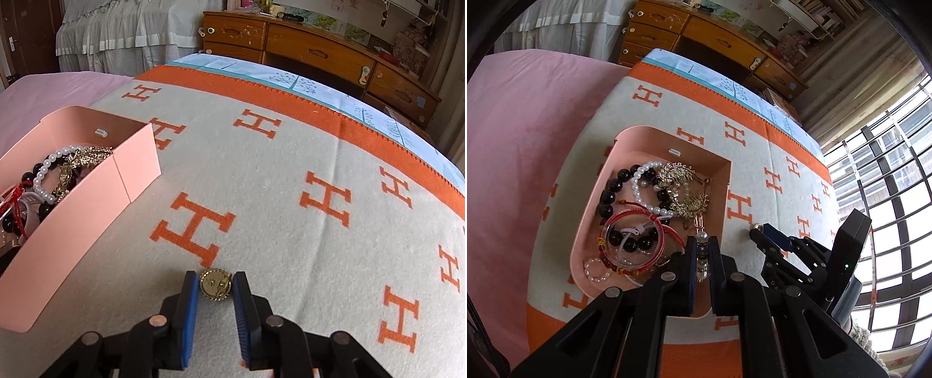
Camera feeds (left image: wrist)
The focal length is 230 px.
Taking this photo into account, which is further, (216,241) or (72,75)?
(72,75)

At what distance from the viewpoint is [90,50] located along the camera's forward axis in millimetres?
1134

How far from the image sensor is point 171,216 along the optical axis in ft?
0.494

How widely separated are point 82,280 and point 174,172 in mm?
109

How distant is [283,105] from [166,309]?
0.277 metres

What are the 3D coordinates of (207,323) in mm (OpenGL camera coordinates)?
(-13, -73, -106)

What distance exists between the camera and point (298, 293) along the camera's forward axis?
0.402 ft

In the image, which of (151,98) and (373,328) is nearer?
(373,328)

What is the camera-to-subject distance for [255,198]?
168mm

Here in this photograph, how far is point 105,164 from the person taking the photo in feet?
0.385

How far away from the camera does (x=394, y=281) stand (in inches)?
5.15

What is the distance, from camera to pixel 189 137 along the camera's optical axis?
21.2 cm

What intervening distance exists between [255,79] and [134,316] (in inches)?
14.25

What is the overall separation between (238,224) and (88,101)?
62.8cm

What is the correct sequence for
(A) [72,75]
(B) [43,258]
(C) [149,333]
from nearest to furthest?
(C) [149,333]
(B) [43,258]
(A) [72,75]

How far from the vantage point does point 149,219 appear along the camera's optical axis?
0.147m

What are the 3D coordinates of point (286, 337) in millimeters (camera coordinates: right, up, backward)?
(20, -50, -63)

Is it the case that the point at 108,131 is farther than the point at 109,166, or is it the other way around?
the point at 108,131

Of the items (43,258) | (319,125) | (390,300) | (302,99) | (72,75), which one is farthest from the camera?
(72,75)

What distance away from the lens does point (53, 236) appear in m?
0.094

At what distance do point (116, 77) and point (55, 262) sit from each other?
751 millimetres

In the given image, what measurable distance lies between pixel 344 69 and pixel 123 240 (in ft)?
3.394

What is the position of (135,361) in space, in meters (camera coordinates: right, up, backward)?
(-0.029, -0.052, -0.048)
